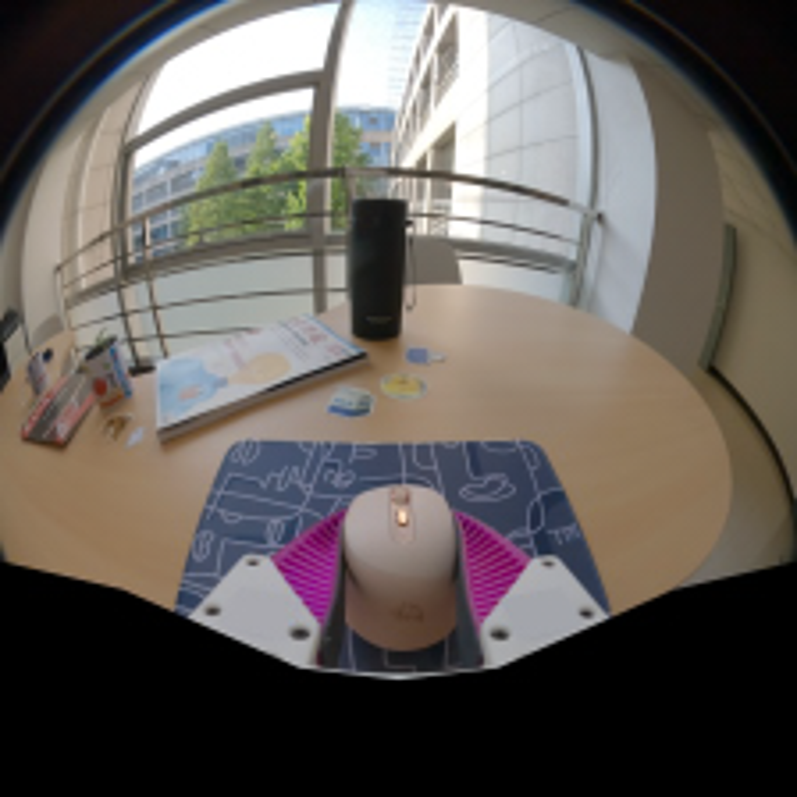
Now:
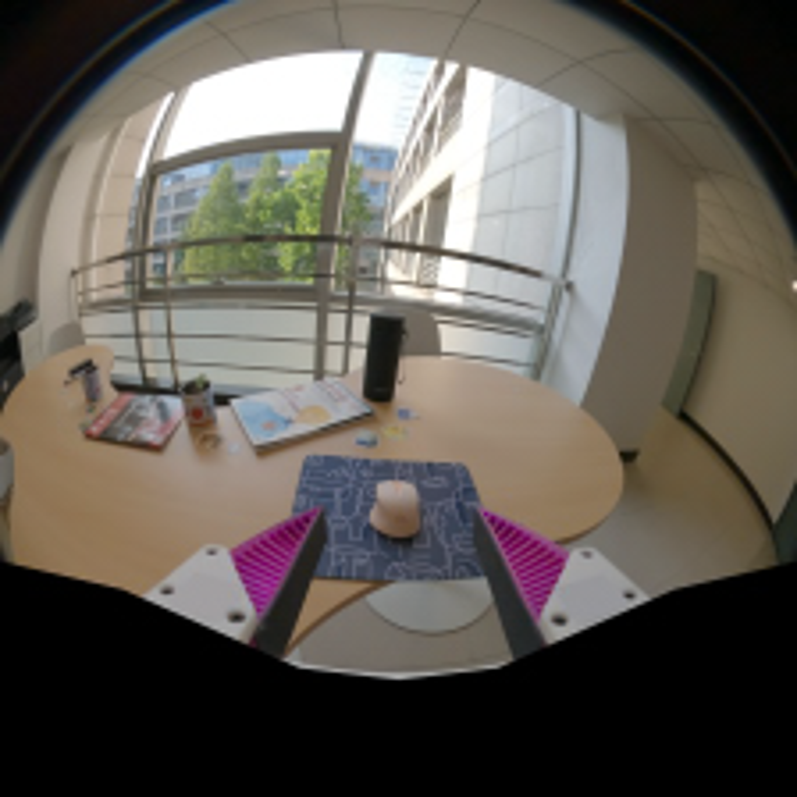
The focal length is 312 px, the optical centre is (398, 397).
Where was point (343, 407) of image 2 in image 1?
[315, 351]
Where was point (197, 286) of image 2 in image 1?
[178, 251]
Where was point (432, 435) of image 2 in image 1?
[469, 389]
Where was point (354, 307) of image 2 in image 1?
hidden
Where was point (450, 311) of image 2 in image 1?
[470, 246]
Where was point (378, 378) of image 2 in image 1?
[374, 302]
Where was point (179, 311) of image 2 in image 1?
[161, 280]
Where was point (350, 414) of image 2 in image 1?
[325, 362]
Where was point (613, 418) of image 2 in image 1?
hidden
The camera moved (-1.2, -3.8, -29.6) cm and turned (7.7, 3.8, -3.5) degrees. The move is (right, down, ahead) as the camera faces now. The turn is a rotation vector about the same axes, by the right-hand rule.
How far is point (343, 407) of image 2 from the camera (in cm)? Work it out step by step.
Match in image 1: (315, 351)
Lens distortion: small
Corrected for the turn = (315, 351) rotated by (-7.7, -3.8, 3.5) degrees = (295, 387)
Shift in x = 295 − 343 = -48 px
Pixels from centre = 295 − 398 = -103 px
Depth = (focal length × move right − pixels from centre × move ahead) ÷ shift = (312 × (-1.2) − (-103) × (-29.6)) ÷ (-48) = (-374.4 − 3048.8) ÷ (-48) = -3423.2 ÷ (-48) = 71.3 cm
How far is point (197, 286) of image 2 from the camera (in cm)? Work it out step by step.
Match in image 1: (178, 251)
Lens distortion: too large to triangulate
Estimated depth ≈ 164.8 cm
